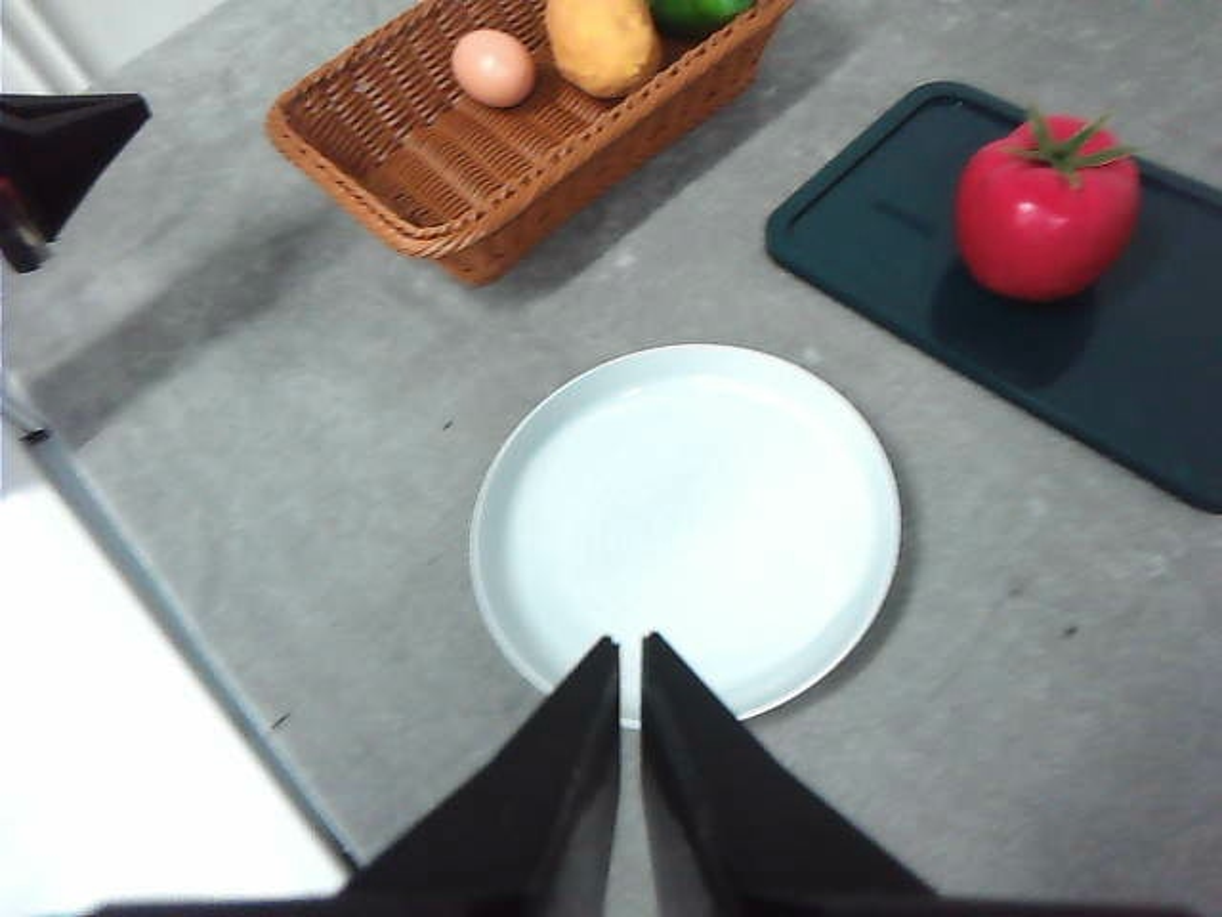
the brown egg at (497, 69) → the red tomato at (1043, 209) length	33 cm
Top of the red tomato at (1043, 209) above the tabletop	7 cm
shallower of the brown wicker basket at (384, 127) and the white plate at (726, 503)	the white plate
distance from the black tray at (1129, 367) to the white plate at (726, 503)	19 cm
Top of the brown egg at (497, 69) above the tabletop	5 cm
